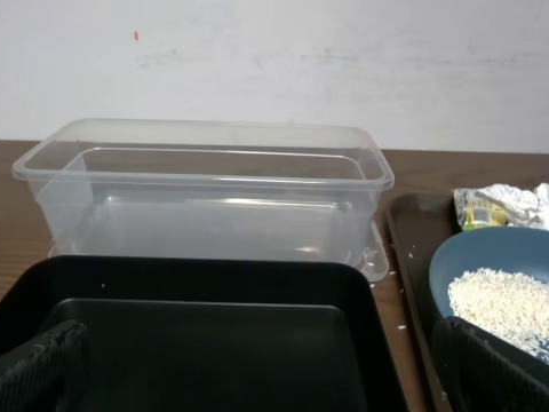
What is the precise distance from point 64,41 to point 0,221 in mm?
289

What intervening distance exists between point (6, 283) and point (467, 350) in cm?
38.1

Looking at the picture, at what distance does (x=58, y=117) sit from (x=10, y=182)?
0.154 m

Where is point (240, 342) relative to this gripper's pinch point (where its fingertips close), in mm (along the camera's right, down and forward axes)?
(-21, 71, 188)

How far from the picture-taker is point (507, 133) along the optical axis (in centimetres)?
61.3

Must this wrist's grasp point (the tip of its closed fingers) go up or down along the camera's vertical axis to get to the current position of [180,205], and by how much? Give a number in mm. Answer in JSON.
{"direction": "up", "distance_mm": 34}

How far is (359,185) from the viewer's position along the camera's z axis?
308 millimetres

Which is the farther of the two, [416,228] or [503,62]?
[503,62]

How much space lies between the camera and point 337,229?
1.131 ft

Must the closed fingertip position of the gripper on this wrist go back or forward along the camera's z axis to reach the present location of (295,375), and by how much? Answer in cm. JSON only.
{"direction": "forward", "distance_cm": 16.7}

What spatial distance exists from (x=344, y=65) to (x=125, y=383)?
0.498 metres

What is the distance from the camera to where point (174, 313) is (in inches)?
12.03

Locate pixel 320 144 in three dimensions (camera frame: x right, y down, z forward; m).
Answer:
(0.049, -0.065, 0.400)

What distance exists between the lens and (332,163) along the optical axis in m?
0.407

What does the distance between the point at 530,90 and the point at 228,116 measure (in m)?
0.467

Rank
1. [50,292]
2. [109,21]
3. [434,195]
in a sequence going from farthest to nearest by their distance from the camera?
[109,21], [434,195], [50,292]

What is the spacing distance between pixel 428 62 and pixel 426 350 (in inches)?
17.32

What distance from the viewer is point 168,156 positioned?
415 mm

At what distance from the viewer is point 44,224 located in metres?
0.410

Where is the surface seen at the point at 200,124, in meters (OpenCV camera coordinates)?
(-0.082, -0.091, 0.410)

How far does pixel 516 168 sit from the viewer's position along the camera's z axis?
569 millimetres

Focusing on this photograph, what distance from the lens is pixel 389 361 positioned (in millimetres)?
231

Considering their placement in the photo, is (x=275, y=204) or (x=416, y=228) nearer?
(x=275, y=204)

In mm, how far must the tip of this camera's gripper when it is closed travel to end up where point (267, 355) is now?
196

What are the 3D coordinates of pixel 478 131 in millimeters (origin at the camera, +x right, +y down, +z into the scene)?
(330, -121, 611)

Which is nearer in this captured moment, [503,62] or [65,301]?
[65,301]

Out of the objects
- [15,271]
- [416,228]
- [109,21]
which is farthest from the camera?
[109,21]
